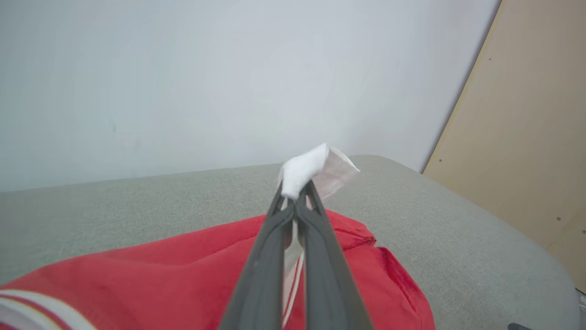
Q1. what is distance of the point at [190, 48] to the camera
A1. 0.393 metres

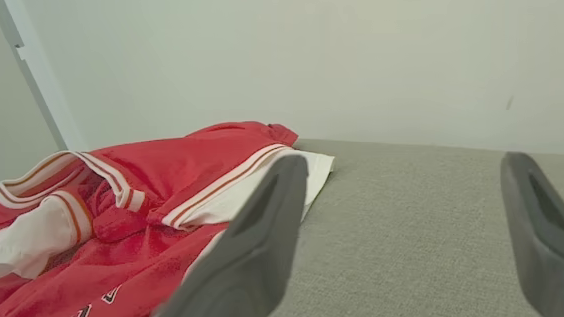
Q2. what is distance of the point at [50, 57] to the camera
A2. 1.238 metres

